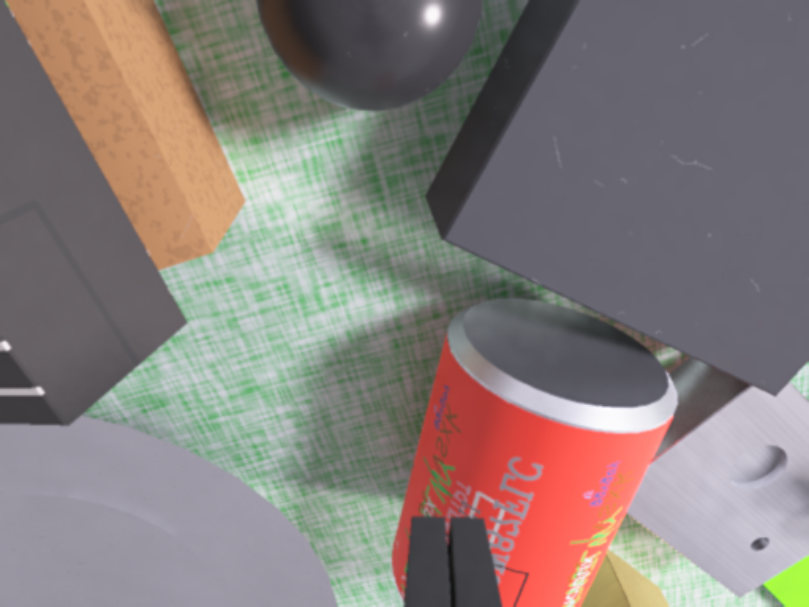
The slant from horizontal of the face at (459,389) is 68 degrees.
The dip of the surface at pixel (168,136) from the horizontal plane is 90 degrees.
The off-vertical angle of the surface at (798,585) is 90 degrees.
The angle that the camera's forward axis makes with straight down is 27 degrees.
